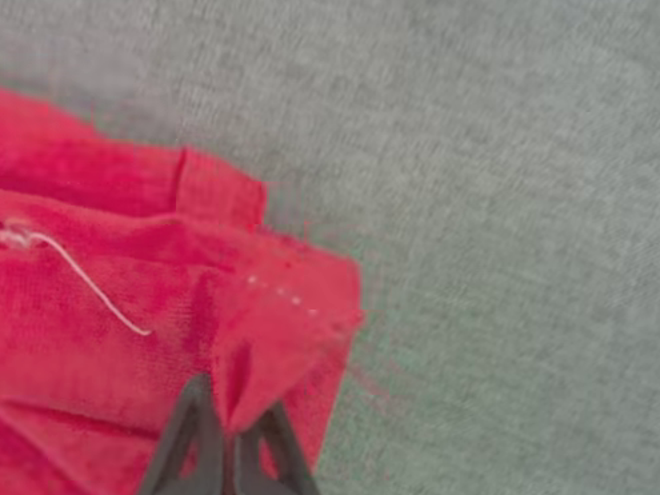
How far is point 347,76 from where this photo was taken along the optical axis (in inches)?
5.97

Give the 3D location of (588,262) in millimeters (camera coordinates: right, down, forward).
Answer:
(56, 3, 157)

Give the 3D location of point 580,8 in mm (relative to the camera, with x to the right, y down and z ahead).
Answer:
(55, -53, 162)

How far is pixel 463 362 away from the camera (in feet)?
0.499

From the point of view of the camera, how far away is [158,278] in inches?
4.94

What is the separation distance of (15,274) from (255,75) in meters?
0.068

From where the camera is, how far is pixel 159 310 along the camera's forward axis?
127 millimetres

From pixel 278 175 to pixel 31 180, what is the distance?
5.3 centimetres

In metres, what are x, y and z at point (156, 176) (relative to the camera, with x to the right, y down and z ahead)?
(-0.036, -0.015, 0.136)

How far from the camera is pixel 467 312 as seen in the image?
153 millimetres

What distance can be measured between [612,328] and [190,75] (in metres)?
0.109

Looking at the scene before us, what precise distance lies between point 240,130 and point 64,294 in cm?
5.3

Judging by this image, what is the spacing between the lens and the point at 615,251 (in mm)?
158

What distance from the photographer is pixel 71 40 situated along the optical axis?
14.3 centimetres

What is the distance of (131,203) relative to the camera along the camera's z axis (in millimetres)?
134

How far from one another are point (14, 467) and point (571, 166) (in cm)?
13.9

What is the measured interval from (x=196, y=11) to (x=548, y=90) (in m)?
0.080

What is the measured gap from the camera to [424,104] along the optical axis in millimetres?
154
